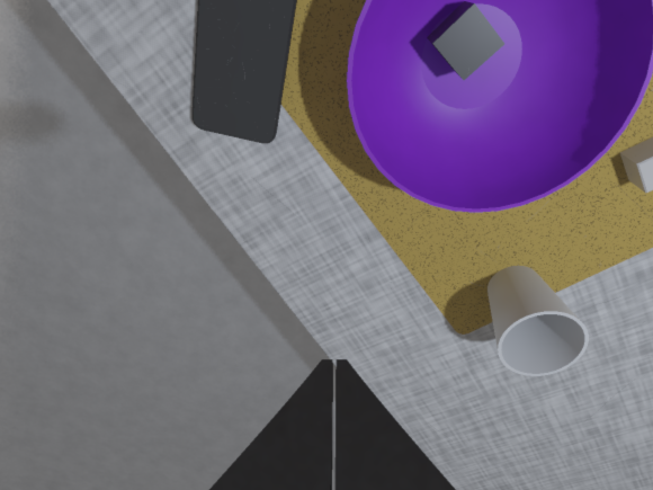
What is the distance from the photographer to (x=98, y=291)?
1518mm

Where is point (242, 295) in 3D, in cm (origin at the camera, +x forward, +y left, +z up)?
(149.0, 27.5, -16.7)

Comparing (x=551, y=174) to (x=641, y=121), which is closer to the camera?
(x=551, y=174)

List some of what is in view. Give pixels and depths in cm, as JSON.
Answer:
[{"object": "cube", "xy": [652, 163], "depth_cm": 36.4}, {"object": "phone", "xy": [242, 52], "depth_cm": 36.2}, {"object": "block", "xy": [465, 39], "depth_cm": 31.7}, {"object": "cup", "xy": [535, 335], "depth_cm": 44.5}, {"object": "bowl", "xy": [516, 98], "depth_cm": 36.7}]

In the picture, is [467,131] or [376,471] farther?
[467,131]

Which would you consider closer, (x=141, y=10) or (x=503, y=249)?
(x=141, y=10)

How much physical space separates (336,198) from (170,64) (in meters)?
0.183

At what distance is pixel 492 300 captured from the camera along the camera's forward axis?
1.453ft

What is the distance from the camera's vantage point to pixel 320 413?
82 millimetres

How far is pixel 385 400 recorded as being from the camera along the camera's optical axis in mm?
571

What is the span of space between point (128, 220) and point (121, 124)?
0.294 metres

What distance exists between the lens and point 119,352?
165.9cm

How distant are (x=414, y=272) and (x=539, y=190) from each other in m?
0.165

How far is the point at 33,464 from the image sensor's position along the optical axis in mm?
2061

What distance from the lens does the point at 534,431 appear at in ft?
1.917

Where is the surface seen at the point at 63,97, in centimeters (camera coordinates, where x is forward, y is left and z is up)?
(119.1, 68.6, 38.5)

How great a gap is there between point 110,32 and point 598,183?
438mm

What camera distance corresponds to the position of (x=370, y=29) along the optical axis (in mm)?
314
